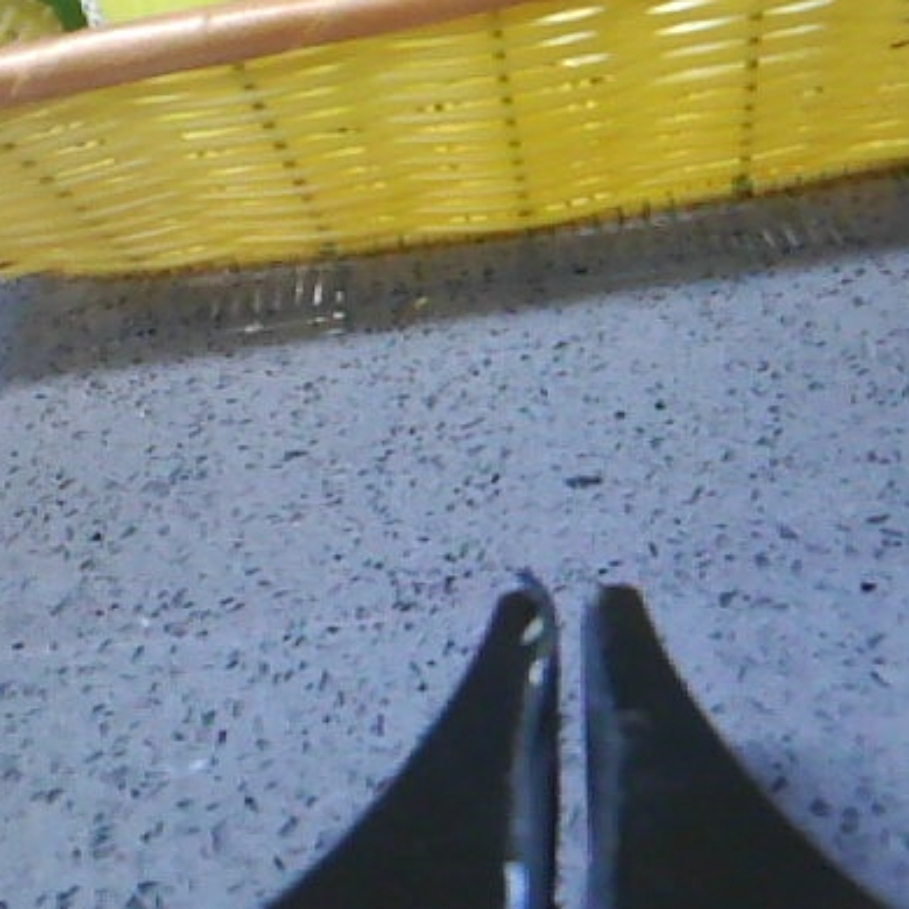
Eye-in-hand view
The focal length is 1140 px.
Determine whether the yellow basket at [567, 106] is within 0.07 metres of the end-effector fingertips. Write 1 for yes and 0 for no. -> 0
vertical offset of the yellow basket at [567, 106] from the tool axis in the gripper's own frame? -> 0.040 metres up
